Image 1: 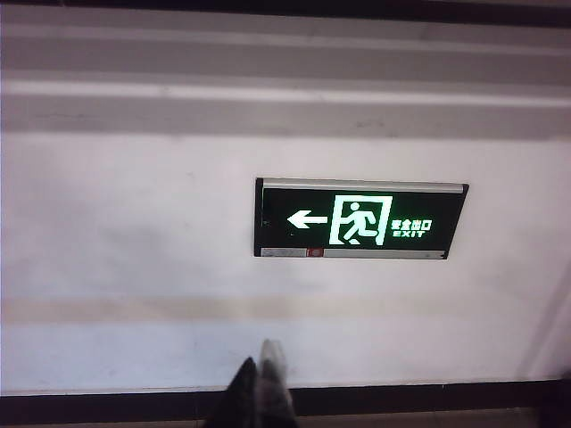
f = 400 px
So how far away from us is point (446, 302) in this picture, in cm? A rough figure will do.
57 cm
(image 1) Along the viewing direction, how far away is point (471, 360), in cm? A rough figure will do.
64 cm
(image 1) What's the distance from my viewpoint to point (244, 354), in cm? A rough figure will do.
58 cm
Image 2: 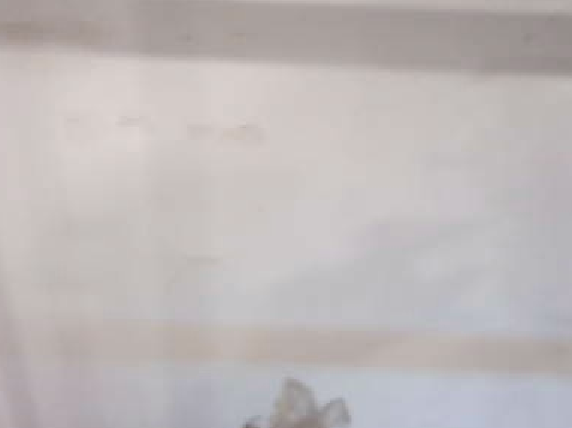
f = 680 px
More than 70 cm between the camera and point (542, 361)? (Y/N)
N
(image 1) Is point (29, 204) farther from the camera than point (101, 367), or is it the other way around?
point (101, 367)
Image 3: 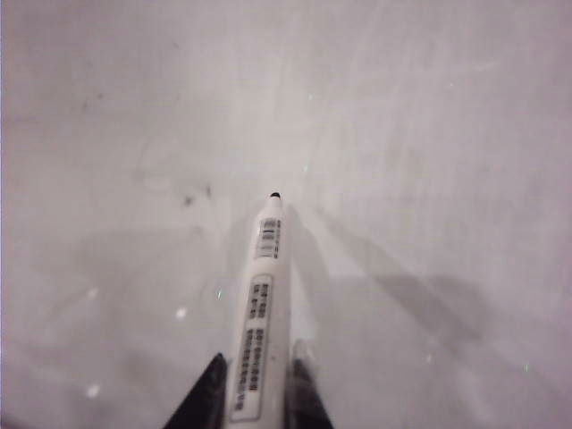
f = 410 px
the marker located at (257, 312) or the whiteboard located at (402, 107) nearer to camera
the marker
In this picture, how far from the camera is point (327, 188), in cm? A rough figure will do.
20 cm
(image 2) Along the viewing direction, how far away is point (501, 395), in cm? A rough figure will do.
58 cm
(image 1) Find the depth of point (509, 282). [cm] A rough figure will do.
56 cm
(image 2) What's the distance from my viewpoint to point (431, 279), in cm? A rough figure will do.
52 cm
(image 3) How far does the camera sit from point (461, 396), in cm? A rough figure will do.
20 cm
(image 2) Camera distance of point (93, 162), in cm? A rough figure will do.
48 cm
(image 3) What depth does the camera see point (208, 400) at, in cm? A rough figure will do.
8 cm
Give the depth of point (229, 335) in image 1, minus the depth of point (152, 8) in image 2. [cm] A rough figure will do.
14 cm
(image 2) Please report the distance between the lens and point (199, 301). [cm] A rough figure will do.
54 cm
